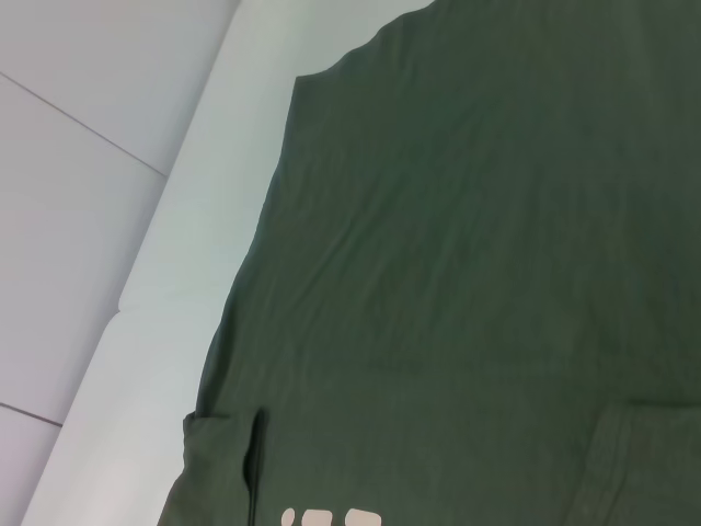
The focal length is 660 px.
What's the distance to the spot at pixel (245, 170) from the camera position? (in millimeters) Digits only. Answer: 793
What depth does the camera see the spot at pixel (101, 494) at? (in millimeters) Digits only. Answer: 676
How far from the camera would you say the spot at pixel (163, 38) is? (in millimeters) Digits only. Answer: 1032
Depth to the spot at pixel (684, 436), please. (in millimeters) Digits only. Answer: 289
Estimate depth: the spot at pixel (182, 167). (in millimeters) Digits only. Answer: 973
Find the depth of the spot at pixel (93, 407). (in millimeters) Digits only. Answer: 796
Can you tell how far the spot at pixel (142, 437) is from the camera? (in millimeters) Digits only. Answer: 664
